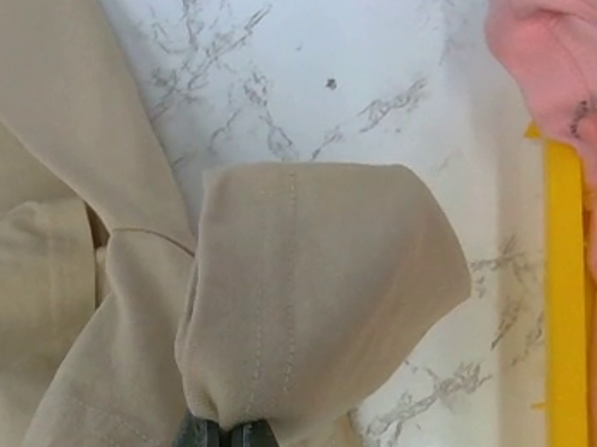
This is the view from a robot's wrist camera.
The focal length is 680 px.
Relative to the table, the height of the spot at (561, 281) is 5.9 centimetres.
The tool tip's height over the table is 17.2 centimetres.
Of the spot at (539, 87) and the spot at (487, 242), the spot at (539, 87) is higher.
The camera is 31.9 centimetres above the table.
